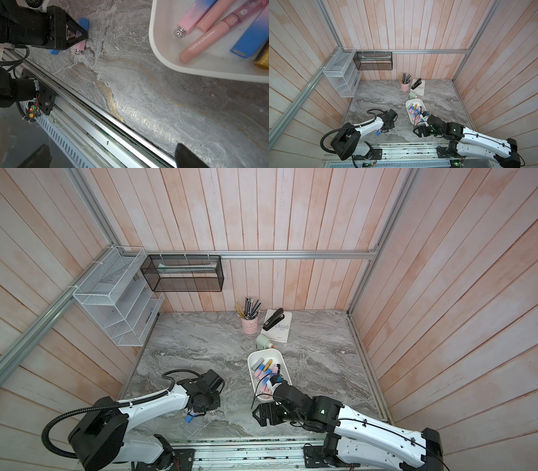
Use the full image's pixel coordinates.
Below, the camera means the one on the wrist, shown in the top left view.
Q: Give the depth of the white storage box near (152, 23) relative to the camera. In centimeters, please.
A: Approx. 16.9 centimetres
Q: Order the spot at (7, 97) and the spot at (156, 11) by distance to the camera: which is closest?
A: The spot at (156, 11)
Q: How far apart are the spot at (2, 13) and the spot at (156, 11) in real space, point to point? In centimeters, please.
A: Approx. 19.7 centimetres
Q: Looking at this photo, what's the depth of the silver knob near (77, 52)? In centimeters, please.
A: Approx. 31.0 centimetres
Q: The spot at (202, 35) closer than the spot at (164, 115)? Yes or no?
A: Yes
